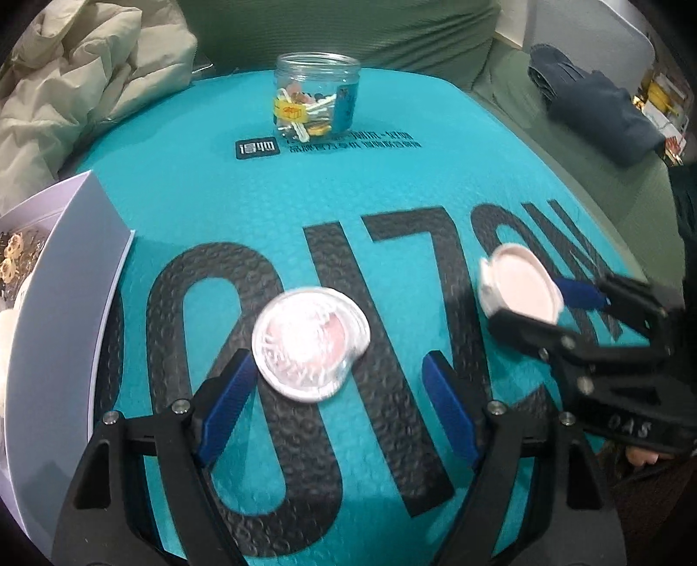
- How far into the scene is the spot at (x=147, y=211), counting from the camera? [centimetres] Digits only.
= 15.8
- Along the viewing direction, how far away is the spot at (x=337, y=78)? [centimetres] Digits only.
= 17.6
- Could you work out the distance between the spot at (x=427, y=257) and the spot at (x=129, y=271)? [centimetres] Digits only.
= 19.1
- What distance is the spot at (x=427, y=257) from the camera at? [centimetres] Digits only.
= 16.5
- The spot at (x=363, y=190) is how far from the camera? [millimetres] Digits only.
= 191
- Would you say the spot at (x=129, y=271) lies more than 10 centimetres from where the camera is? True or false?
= True
